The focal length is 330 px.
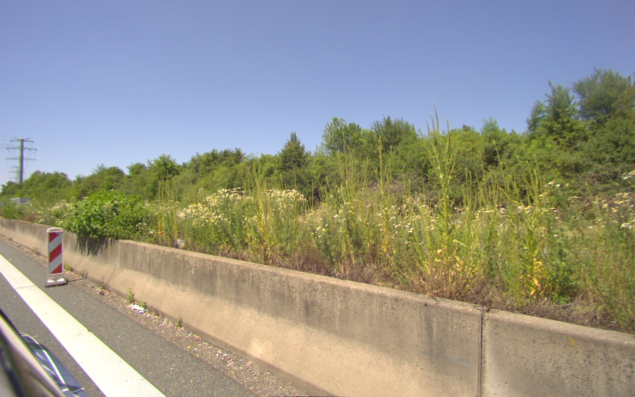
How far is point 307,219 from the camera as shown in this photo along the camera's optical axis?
12.7 ft

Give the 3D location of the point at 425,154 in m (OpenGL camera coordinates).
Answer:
(9.32, 3.46, -27.12)

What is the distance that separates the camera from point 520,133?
26.7 meters

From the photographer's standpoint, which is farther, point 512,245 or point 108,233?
point 108,233

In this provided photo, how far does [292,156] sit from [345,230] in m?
37.7

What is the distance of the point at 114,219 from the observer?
6601mm

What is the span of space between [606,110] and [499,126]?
745cm

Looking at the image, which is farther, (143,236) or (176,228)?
(143,236)

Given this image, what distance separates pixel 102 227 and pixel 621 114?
102 feet

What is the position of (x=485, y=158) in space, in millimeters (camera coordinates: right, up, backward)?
(12557, 2747, -24024)

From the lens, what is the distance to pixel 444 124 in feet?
8.04

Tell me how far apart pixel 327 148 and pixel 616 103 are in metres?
30.8

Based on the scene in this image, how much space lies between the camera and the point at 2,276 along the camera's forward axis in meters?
6.90

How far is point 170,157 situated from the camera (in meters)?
66.9

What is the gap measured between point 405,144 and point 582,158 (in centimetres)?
1404

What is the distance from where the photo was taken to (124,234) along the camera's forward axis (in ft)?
19.4

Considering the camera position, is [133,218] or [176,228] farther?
[133,218]

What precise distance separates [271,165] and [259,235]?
39.7m

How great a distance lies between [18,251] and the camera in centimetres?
1058

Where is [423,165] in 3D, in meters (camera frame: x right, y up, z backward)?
(9.10, 2.49, -27.04)

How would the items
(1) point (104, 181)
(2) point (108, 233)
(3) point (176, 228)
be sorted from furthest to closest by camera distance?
(1) point (104, 181) → (2) point (108, 233) → (3) point (176, 228)

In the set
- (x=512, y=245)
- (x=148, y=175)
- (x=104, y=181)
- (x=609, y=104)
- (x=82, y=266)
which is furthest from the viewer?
(x=104, y=181)

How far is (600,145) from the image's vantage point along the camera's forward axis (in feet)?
67.9
